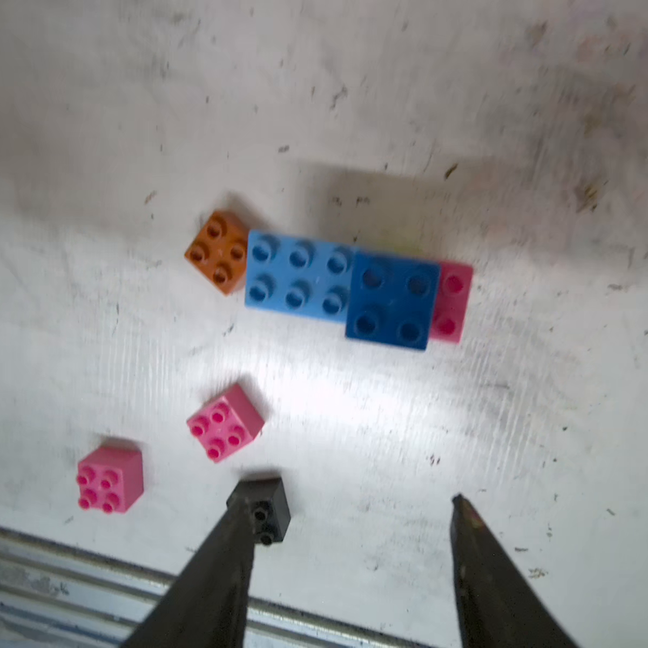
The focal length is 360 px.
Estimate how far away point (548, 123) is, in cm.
19.0
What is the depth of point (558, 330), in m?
0.21
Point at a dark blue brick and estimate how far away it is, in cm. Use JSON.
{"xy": [390, 301], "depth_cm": 13.9}
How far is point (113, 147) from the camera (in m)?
0.21
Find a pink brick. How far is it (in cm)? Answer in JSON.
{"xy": [455, 303], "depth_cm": 15.8}
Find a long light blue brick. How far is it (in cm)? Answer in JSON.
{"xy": [298, 275], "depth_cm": 15.5}
